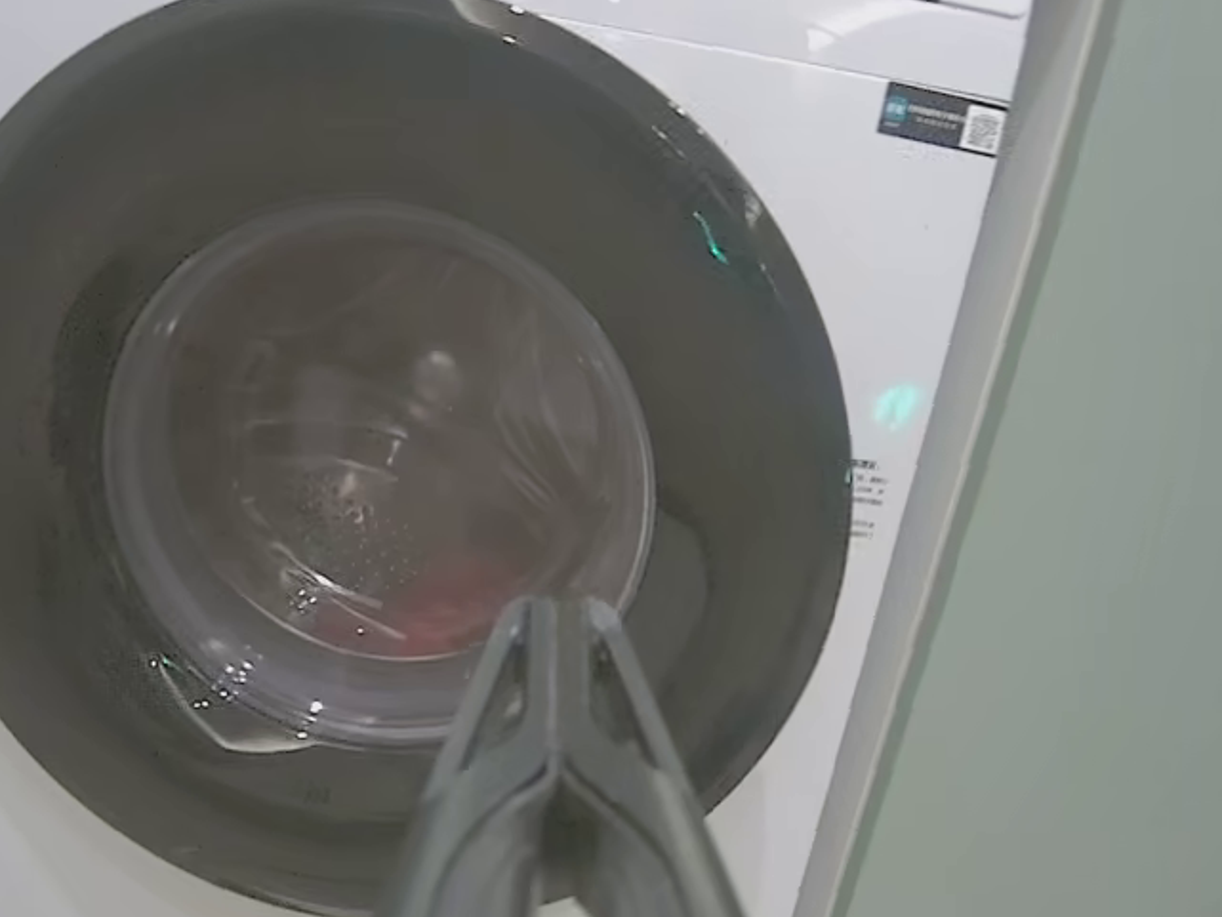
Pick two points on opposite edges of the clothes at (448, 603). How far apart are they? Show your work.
Actual span ≈ 8.5 cm
Edge pixels: (404, 657), (487, 557)
Apparent span = √((487 − 404)² + (657 − 557)²) = 130 px
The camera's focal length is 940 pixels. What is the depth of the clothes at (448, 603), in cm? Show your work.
Depth = focal length × actual span ÷ apparent span = 940 × 8.5 ÷ 130 = 61.5 cm
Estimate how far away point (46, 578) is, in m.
0.514
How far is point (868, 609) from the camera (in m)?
0.561
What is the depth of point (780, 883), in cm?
62.7
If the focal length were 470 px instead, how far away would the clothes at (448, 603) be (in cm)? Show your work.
Depth = focal length × actual span ÷ apparent span = 470 × 8.5 ÷ 130 = 30.7 cm
